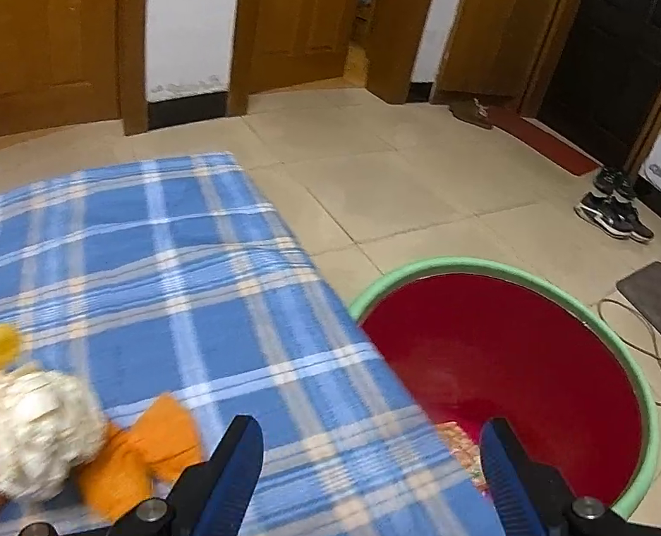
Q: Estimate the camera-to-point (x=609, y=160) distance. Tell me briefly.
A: The camera sees point (x=609, y=160) at a depth of 2.16 metres.
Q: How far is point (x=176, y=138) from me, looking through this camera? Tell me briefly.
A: Point (x=176, y=138) is at a depth of 1.61 metres.
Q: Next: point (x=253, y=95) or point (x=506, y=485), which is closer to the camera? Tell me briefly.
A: Looking at point (x=253, y=95) and point (x=506, y=485), the camera sits closer to point (x=506, y=485).
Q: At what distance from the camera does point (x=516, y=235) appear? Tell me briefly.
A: Seen from the camera, point (x=516, y=235) lies at a depth of 1.40 metres.
